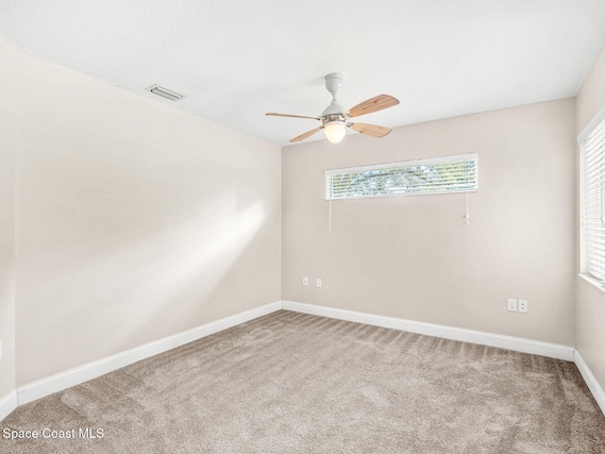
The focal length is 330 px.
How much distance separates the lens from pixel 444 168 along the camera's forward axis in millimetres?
3719

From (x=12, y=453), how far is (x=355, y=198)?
3.78 m

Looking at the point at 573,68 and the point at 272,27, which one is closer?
the point at 272,27

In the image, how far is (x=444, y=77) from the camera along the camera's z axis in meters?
2.70

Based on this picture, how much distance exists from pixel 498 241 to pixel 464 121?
1.33 meters

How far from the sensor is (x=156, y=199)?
322cm

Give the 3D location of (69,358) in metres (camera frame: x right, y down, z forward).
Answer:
(-1.83, 1.03, 2.57)

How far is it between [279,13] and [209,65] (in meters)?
0.82

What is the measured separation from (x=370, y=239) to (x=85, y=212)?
307cm

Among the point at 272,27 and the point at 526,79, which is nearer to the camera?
the point at 272,27

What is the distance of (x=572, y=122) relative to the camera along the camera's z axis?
121 inches

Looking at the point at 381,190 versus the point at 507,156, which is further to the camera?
the point at 381,190

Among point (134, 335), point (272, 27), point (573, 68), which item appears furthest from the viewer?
point (134, 335)

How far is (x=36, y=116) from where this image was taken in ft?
7.89

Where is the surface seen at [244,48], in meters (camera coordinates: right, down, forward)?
(-0.41, -1.24, 2.27)

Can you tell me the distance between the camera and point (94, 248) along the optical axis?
2712mm

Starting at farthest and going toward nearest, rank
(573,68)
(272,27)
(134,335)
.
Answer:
(134,335), (573,68), (272,27)

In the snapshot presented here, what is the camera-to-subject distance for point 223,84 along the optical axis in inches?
112

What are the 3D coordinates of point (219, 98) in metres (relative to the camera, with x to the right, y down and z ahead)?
(-0.79, -1.23, 3.14)

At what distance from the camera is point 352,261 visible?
14.3ft

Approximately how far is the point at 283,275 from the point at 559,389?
3379 millimetres

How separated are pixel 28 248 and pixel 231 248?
208 cm

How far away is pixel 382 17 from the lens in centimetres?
195
